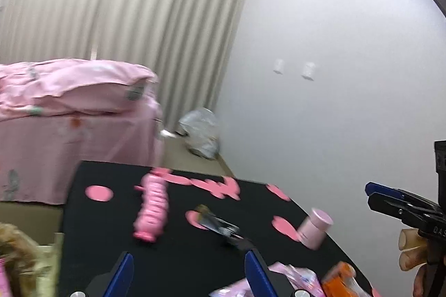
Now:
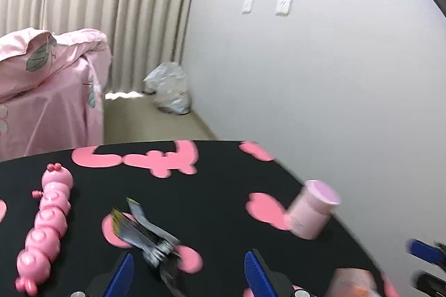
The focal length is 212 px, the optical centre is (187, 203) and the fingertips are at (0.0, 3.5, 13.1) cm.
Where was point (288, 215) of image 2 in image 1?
[298, 233]
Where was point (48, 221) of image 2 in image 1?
[160, 203]
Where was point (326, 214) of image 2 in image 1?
[323, 231]
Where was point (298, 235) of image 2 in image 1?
[305, 245]
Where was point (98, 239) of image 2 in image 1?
[184, 223]
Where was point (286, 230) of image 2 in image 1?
[298, 241]
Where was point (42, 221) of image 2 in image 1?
[155, 203]
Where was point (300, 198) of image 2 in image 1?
[306, 220]
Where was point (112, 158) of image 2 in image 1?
[183, 179]
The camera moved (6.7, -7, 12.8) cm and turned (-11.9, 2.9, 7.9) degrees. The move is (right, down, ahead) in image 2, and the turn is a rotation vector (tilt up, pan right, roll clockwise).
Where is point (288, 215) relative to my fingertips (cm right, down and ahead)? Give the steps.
Same point in image 1: (298, 233)
Lens distortion: large, but it has little effect on this depth
Without the rotation = (298, 233) rotated by (11.9, -2.9, -7.9) degrees = (285, 174)
Parallax in y = 174 - 215 = -41 px
Pixels from centre = 174 - 203 = -29 px
Depth = (focal length * move down - pixels from centre * move ahead) / parallax = (212 * (-7) - (-29) * 12.8) / (-41) = (-1484 - (-371.2)) / (-41) = -1112.8 / (-41) = 27.1 cm
Right of the camera: about 14.0 cm
Down from the camera: about 1.8 cm
Offset = (right, down, depth) - fingertips = (14.0, 1.8, 27.1) - (0.0, 3.5, 13.1) = (14.0, -1.7, 14.0) cm
Between the fingers? no
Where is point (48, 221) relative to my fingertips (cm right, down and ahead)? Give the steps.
Same point in image 1: (160, 203)
Lens distortion: too large to triangulate
Estimated depth: about 16.0 cm
Right of the camera: about -12.5 cm
Down from the camera: about 1.7 cm
Offset = (right, down, depth) - fingertips = (-12.5, 1.7, 16.0) - (0.0, 3.5, 13.1) = (-12.5, -1.8, 2.9) cm
Between the fingers? no
